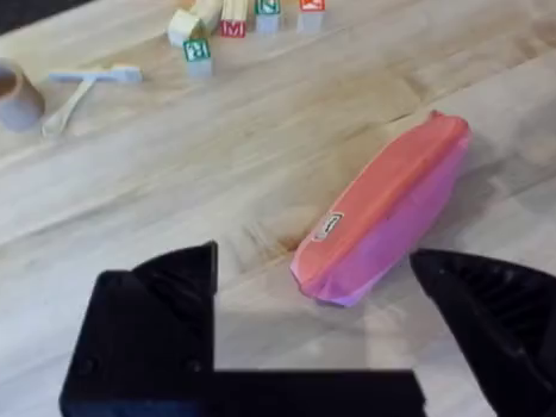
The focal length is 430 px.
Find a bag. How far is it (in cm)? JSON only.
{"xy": [381, 207], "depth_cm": 39.0}
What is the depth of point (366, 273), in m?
0.408
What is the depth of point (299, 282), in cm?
42.7
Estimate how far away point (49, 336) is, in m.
0.440
